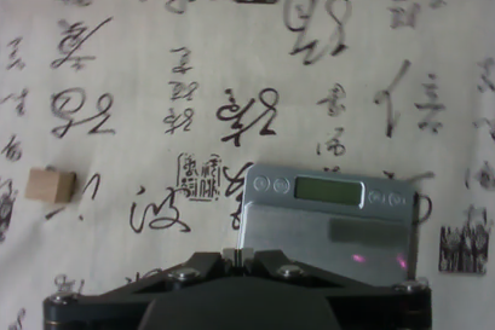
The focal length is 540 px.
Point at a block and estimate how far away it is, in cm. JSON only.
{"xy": [50, 186], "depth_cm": 33.2}
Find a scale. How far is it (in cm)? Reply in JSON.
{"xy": [329, 221], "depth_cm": 33.4}
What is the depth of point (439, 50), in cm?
34.6
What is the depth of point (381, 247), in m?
0.332
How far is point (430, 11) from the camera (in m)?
0.346
